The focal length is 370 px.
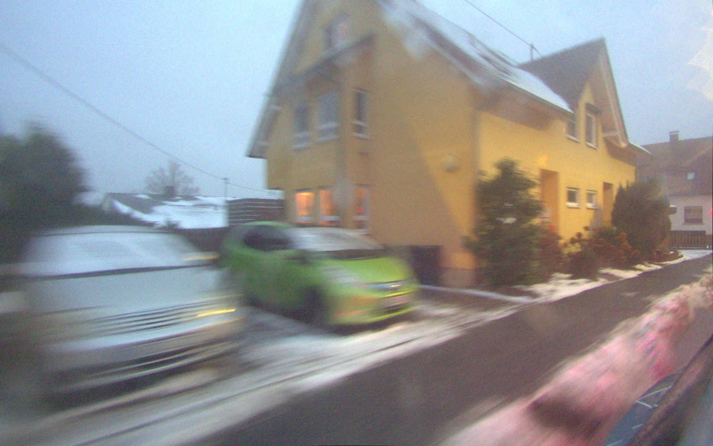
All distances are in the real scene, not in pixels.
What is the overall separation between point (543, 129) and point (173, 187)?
3300 centimetres

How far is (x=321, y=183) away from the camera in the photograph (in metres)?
11.4

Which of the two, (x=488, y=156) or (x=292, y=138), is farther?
(x=292, y=138)

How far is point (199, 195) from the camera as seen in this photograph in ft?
123

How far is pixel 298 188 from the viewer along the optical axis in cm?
1252

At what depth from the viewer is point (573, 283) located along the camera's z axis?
8258 mm

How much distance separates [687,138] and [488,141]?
36314 millimetres

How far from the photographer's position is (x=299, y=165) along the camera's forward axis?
12375mm

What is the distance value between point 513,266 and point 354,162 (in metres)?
5.14

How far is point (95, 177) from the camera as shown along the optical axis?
408 inches

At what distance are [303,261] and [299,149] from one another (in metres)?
7.69

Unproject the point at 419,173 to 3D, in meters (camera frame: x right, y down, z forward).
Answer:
(1.77, -1.12, 9.58)

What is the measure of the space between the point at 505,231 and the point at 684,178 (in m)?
33.8

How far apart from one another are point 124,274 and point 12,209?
5.94 m

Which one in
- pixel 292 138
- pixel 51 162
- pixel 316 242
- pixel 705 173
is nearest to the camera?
pixel 316 242

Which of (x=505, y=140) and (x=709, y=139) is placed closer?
(x=505, y=140)

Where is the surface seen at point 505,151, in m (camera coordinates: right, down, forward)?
(3.95, -1.65, 9.44)

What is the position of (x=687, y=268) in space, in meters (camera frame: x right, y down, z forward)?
(11.20, 1.60, 12.29)

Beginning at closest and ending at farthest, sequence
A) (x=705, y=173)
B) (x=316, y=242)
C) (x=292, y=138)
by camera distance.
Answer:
(x=316, y=242)
(x=292, y=138)
(x=705, y=173)

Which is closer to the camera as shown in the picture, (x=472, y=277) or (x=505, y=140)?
(x=472, y=277)

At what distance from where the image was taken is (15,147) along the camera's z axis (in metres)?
9.46

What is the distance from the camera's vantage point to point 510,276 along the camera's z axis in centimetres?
760

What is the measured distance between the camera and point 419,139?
958cm
